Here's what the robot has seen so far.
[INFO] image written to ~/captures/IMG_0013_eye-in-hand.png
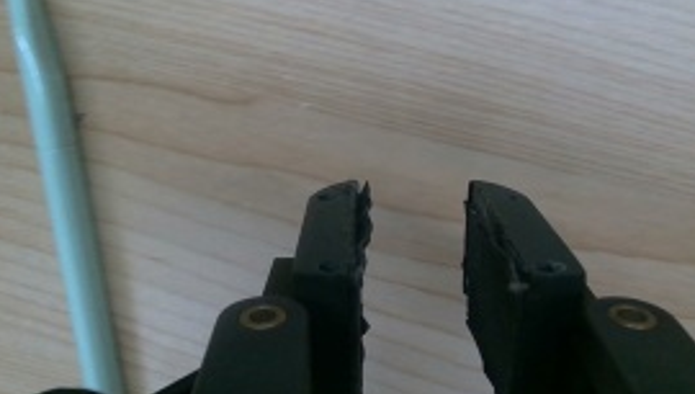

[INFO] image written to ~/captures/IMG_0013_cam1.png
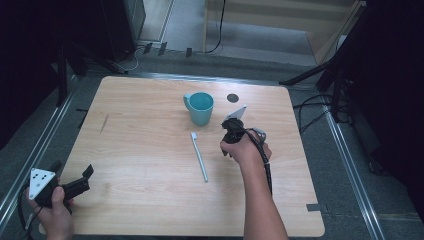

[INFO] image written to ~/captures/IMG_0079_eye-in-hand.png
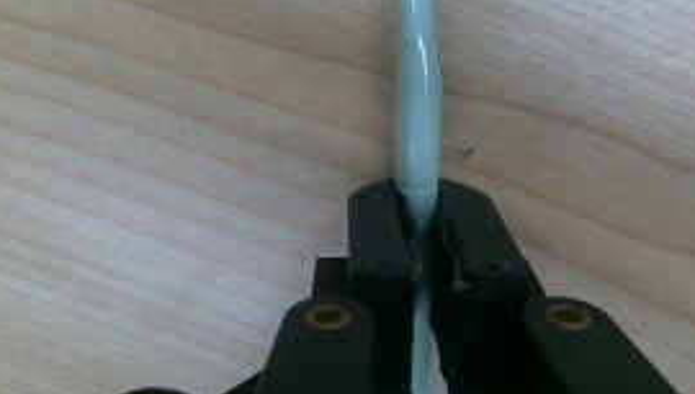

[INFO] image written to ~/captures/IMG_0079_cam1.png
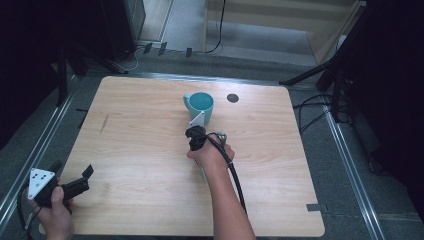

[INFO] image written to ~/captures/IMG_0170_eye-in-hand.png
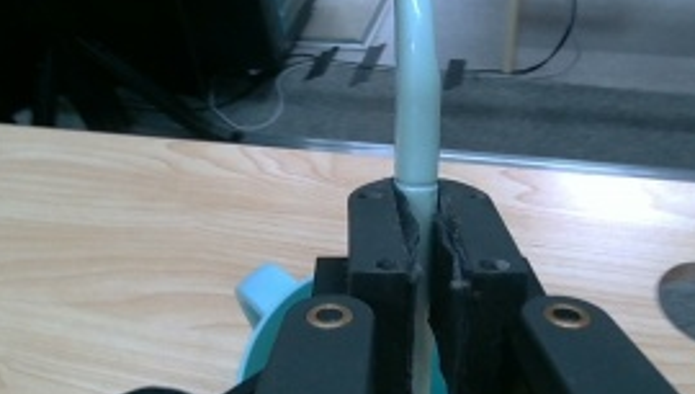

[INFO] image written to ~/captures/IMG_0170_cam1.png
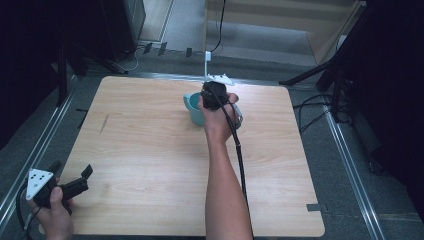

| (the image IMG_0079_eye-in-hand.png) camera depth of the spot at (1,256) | 11.8cm |
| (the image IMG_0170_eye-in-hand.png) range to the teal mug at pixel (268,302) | 18.6cm |
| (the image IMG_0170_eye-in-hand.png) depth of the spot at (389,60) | 162.6cm |
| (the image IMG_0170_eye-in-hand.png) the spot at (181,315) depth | 30.2cm |
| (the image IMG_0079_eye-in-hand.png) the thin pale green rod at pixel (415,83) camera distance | 9.6cm |
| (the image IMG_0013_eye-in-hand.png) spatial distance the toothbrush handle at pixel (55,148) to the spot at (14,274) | 4.2cm |
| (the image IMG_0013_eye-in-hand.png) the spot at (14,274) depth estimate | 16.0cm |
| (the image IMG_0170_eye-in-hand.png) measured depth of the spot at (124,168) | 39.6cm |
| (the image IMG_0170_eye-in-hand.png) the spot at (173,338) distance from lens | 29.2cm |
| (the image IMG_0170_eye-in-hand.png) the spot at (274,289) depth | 19.0cm |
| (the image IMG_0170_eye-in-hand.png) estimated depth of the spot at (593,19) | 164.8cm |
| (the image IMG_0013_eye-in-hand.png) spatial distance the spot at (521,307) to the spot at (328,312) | 2.6cm |
